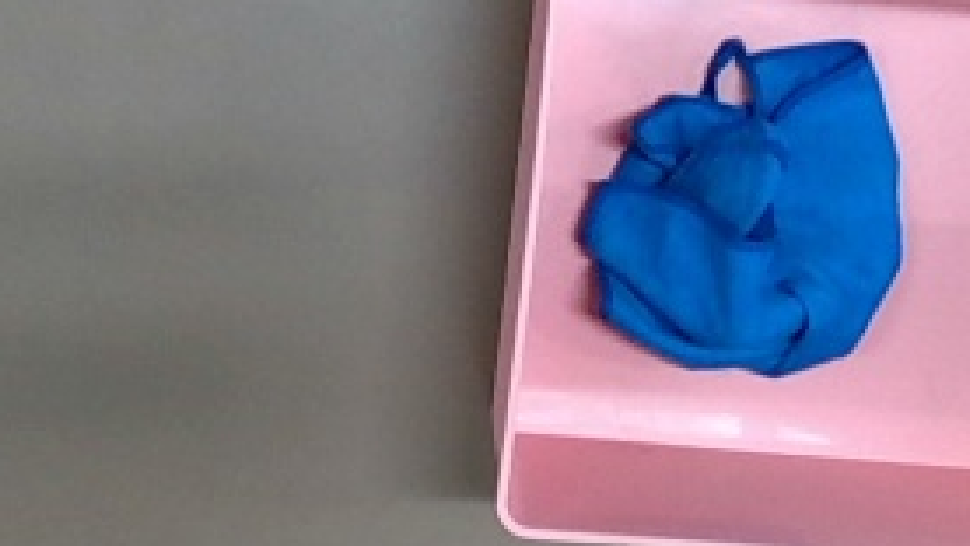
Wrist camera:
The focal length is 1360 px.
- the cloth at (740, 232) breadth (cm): 14.0
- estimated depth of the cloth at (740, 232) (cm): 58.8
